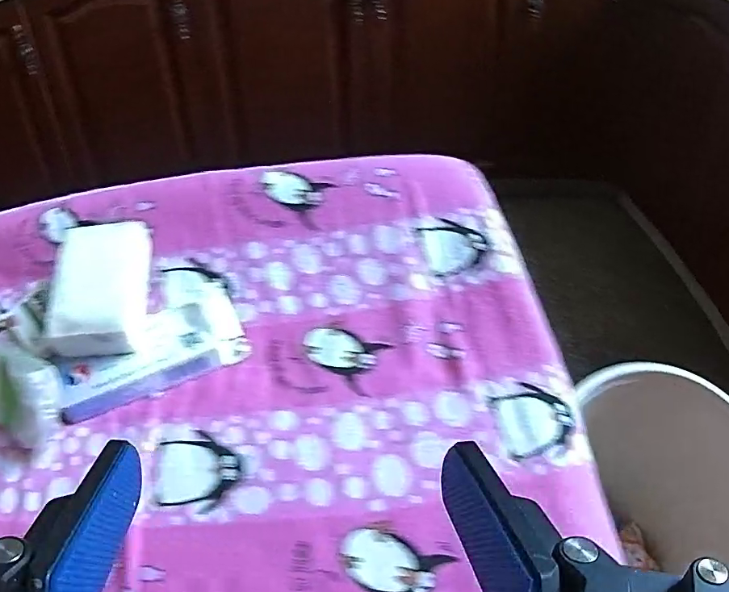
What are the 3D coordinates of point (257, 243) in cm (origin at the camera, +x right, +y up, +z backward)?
(-7.9, 3.9, -36.5)

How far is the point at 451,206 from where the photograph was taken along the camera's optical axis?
0.385 meters

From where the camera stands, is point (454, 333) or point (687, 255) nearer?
point (454, 333)

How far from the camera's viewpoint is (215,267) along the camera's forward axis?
35.8 centimetres

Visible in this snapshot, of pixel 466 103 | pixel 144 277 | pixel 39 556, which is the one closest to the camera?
pixel 39 556

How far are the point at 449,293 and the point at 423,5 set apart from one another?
3.205 ft

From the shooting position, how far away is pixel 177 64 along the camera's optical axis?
1.040 metres

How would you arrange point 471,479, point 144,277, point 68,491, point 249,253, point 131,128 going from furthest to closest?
point 131,128 > point 249,253 > point 144,277 > point 68,491 > point 471,479

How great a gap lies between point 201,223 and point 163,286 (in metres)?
0.058

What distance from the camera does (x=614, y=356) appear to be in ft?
3.398

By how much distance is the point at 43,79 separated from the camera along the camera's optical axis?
0.973 metres

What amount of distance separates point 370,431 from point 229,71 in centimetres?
106.3

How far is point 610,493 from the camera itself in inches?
20.47

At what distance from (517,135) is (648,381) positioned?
105.9 centimetres

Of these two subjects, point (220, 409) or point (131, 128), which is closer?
point (220, 409)

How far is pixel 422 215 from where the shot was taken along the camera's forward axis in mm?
380

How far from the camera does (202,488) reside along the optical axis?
9.59 inches

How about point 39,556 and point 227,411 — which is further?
point 227,411

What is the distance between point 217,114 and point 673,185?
4.041 feet

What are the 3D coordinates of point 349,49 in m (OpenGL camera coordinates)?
(-0.017, 0.590, -1.092)

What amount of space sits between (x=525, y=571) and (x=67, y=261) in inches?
12.60

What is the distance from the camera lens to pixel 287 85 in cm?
113.4

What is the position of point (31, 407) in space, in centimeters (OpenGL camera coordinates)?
(-18.6, -6.3, -23.1)
